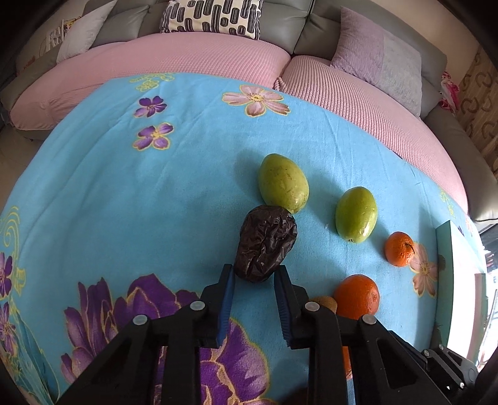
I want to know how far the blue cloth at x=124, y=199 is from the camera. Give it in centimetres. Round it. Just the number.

13

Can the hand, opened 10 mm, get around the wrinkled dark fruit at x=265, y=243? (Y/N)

N

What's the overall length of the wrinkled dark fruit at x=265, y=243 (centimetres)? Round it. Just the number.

5

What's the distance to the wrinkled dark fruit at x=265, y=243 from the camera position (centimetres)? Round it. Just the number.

12

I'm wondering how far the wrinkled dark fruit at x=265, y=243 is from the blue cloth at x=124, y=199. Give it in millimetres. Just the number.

114

